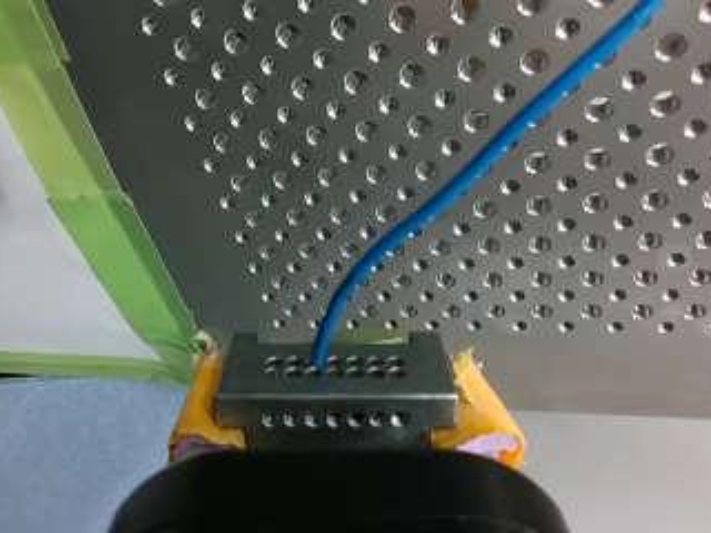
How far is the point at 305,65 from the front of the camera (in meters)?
0.24

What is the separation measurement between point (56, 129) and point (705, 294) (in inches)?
11.20

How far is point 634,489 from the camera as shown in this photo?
407mm

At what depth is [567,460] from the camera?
39.8cm

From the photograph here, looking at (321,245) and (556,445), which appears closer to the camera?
(321,245)

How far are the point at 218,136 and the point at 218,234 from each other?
56mm

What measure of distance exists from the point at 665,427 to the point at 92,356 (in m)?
0.34

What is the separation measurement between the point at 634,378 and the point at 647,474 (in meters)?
0.09

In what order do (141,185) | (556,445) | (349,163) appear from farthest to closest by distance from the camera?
(556,445), (141,185), (349,163)

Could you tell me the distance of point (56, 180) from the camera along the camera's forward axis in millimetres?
311

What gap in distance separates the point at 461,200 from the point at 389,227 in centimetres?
3.4

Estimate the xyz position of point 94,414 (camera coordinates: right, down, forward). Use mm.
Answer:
(-187, 106, 470)

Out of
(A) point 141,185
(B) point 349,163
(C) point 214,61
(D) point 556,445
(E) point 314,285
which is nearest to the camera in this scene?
(C) point 214,61

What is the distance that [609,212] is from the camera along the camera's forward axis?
0.27m

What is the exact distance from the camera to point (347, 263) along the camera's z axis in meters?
0.31

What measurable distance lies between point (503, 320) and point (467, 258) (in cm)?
4.0

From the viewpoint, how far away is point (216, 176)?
0.29 m

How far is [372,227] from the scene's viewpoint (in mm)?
294

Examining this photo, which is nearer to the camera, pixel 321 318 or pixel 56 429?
pixel 321 318

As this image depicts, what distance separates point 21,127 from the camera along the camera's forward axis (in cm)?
29.1

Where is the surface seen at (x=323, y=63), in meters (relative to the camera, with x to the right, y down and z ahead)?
(-0.012, -0.073, 0.243)

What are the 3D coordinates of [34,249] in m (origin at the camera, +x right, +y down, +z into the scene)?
(-0.172, -0.009, 0.353)

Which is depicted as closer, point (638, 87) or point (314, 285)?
point (638, 87)
